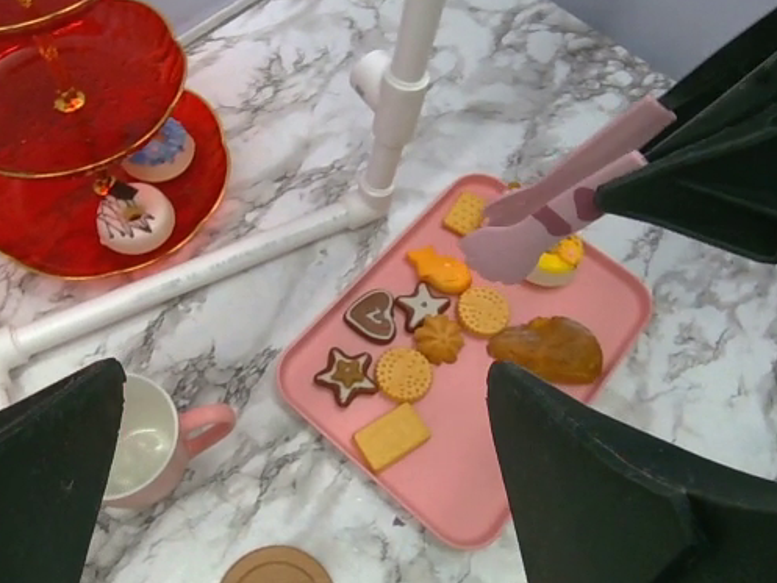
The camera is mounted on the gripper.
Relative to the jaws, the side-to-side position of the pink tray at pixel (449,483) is 10 cm right.
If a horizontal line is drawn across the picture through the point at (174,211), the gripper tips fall below it.
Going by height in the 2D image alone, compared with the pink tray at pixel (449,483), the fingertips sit higher.
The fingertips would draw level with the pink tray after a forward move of 12 cm.
